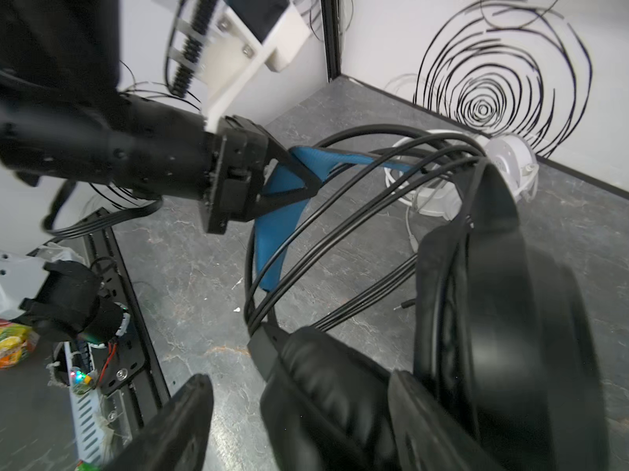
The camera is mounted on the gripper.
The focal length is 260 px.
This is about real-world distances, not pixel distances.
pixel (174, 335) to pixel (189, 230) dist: 0.20 m
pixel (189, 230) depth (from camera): 0.53 m
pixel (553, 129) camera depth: 0.50 m
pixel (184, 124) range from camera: 0.16 m
